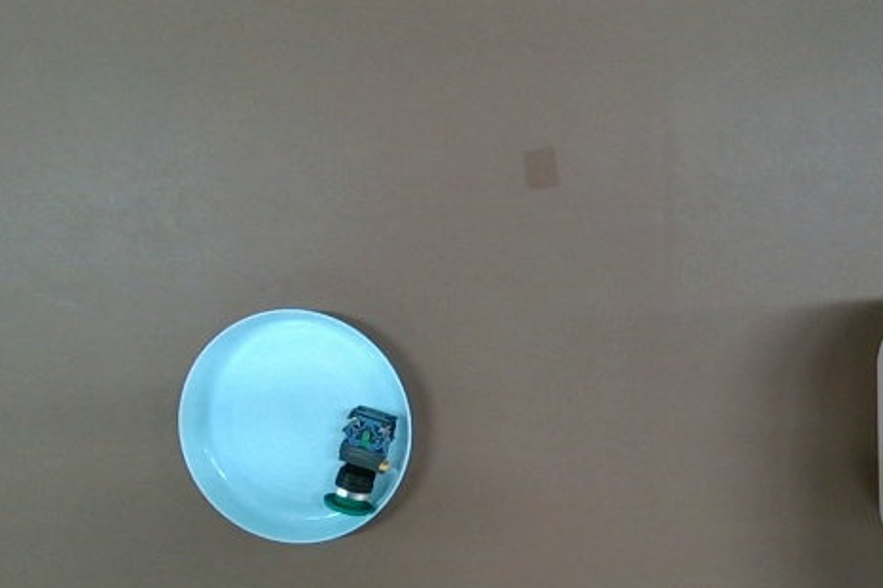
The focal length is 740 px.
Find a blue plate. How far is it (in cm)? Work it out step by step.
Pixel: (271, 389)
Edge pixels: (179, 425), (410, 425)
Apparent size = 410 − 179 = 231 px
True size ≈ 18.3 cm
Distance = focal length × true size / apparent size = 740 × 18.3 / 231 = 58.6 cm
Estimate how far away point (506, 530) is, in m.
0.58
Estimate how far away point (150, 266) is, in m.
0.58
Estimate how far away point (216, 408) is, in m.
0.59
